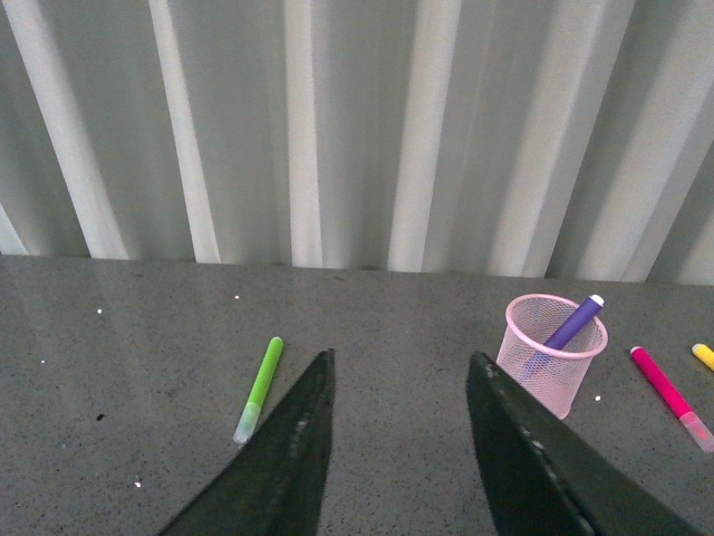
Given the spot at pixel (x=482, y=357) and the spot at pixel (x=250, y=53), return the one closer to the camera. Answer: The spot at pixel (x=482, y=357) is closer to the camera.
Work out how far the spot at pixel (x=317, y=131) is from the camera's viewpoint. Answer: 54.3 centimetres from the camera.
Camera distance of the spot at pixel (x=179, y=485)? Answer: I'd say 36.0 centimetres.
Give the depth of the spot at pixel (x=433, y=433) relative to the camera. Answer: Close to 41.6 centimetres.
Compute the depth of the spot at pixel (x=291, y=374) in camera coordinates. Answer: That's 47.3 centimetres.
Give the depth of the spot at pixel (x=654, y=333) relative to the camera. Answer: 57.0 centimetres or so.
